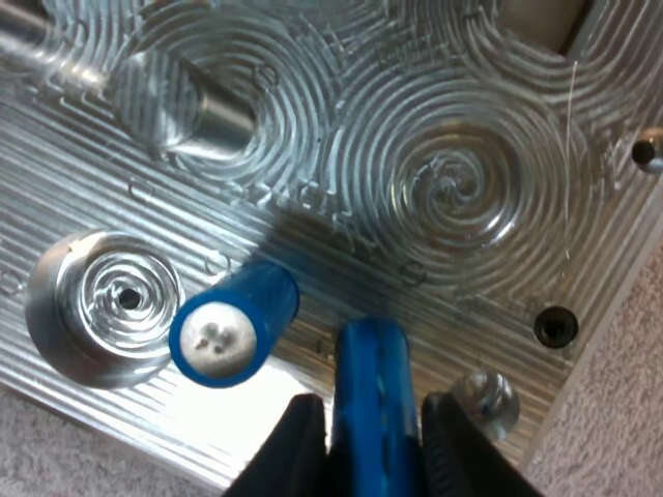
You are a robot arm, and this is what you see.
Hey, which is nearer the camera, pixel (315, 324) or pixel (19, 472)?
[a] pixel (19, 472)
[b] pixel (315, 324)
[b] pixel (315, 324)
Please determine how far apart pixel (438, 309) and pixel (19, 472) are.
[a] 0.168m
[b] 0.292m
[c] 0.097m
[a] 0.168m
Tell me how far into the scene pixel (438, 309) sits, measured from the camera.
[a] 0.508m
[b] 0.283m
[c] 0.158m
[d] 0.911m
[c] 0.158m
